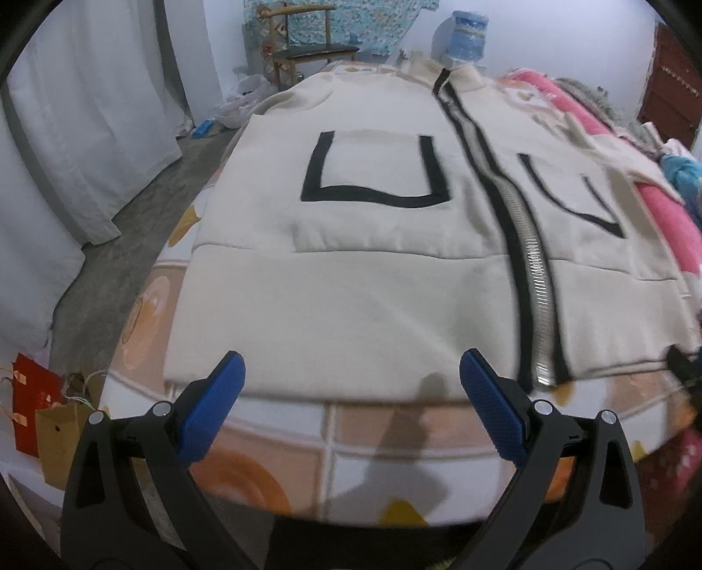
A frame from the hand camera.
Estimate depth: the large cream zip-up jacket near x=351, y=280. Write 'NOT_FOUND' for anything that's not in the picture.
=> 16.0 cm
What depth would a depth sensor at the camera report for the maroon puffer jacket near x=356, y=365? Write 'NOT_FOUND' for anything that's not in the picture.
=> NOT_FOUND
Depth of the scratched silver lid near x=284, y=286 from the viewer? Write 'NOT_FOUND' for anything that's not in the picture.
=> NOT_FOUND
